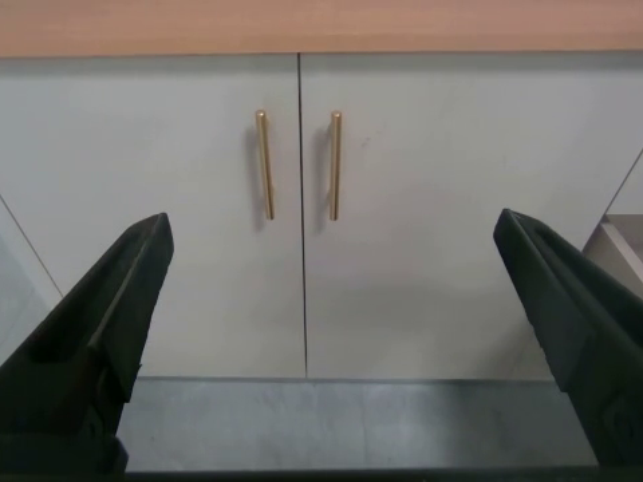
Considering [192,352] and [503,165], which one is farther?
[192,352]

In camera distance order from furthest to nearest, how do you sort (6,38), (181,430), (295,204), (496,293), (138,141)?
(181,430) > (496,293) > (295,204) > (138,141) > (6,38)

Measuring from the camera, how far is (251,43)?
41.7 cm

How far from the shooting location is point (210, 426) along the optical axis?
37.24 inches

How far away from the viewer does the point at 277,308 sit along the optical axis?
73.6 cm

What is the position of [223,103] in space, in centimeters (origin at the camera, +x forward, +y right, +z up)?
(47.1, -10.6, 14.7)

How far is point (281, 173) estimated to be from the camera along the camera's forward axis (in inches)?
21.32

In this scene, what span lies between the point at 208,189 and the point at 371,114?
0.724 ft

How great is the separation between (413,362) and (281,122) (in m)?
0.580

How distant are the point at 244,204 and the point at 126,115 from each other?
174 mm

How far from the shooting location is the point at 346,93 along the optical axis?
1.537 feet

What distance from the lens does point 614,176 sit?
564mm

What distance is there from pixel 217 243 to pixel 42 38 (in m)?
0.313

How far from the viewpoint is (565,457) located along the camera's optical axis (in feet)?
3.007

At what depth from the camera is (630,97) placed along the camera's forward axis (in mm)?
485

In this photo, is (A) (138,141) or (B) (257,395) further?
(B) (257,395)

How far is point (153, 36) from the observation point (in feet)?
1.352

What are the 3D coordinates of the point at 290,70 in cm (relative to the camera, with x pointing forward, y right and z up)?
(44.9, -3.3, 17.3)

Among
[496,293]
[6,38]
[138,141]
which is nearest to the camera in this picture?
[6,38]

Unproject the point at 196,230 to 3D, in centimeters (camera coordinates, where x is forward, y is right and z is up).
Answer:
(60.4, -17.4, 1.4)

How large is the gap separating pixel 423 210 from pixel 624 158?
24.2 cm

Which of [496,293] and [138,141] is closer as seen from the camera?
[138,141]

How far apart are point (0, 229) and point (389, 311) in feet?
1.950
